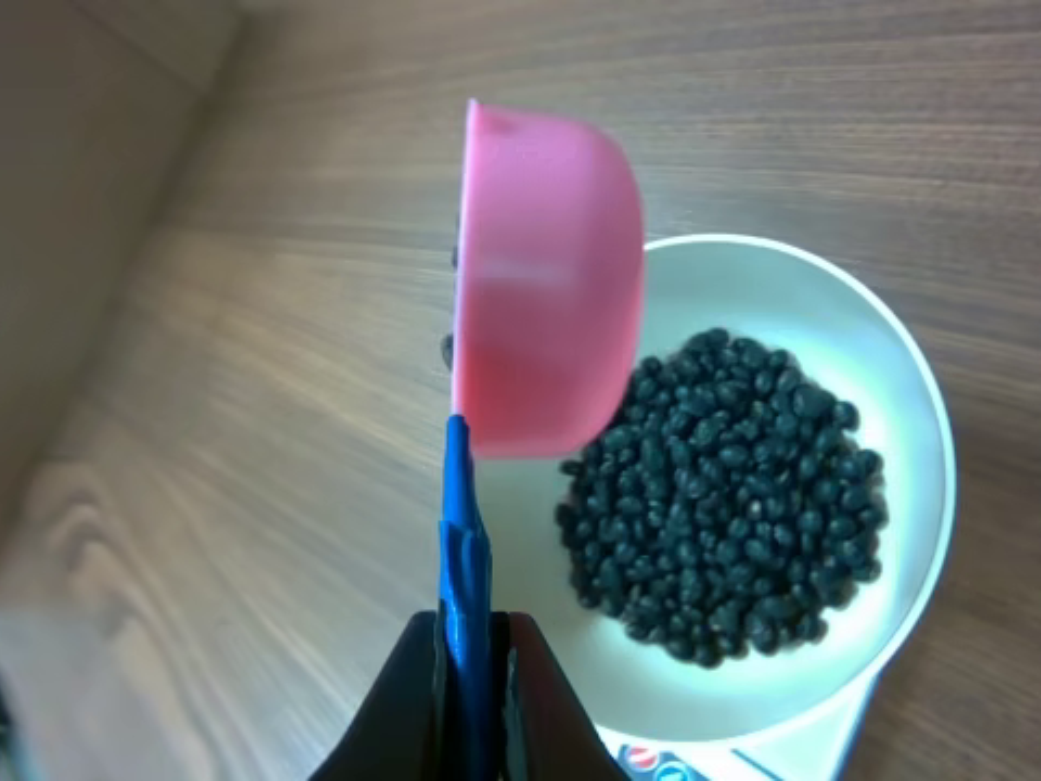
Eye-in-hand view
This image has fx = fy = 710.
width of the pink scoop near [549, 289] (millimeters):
32
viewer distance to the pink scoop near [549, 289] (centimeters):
12
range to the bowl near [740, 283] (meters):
0.25
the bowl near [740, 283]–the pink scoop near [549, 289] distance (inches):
6
